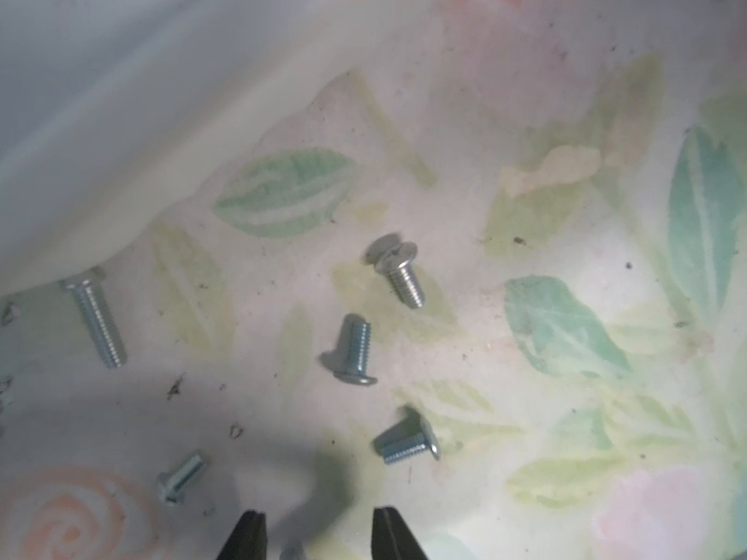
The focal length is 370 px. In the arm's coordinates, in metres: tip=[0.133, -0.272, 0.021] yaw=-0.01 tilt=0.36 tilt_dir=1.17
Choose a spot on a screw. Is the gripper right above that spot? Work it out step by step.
Screw: pixel (82, 286)
Spot straight below the gripper: (315, 484)
Gap right in the image: about -0.059 m
Gap up in the image: about 0.054 m
Image right, in the arm's axes = (cos(yaw), sin(yaw)) = (cos(-0.01), sin(-0.01)) = (1.000, -0.010)
Image up, in the arm's axes = (-sin(yaw), cos(yaw)) = (0.010, 1.000)
Move = gap right * image right + gap up * image up = -0.059 * (1.000, -0.010) + 0.054 * (0.010, 1.000) = (-0.058, 0.055) m
New position = tip + move = (0.133, -0.272) + (-0.058, 0.055) = (0.075, -0.217) m
Distance to move = sqrt((-0.058)^2 + 0.055^2) = 0.080 m
Lined up (within 0.02 m)? 0.080 >= 0.02, so no
